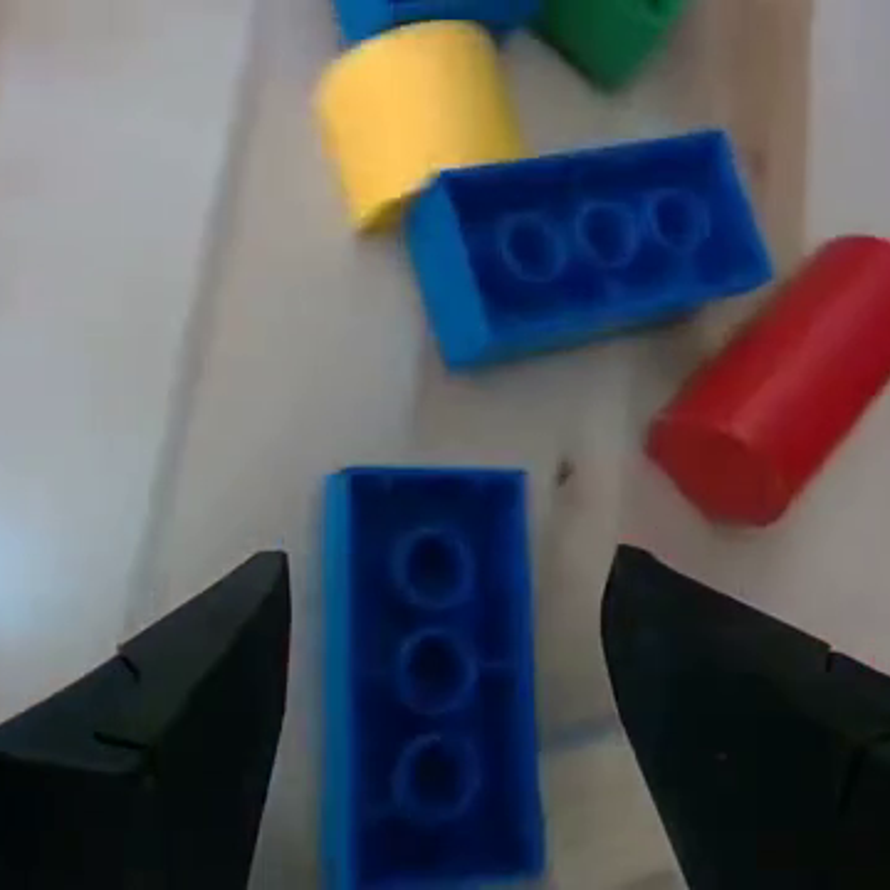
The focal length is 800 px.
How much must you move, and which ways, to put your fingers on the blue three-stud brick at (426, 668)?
Left by 0.1 cm, then down by 1.9 cm, then forward by 0.9 cm
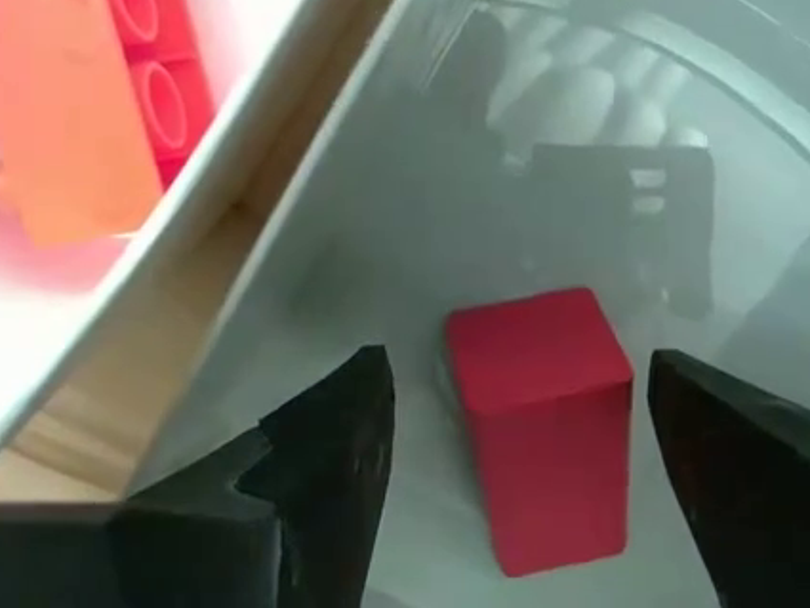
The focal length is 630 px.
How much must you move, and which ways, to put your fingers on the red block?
Right by 0.2 cm, then down by 0.9 cm, then back by 0.1 cm
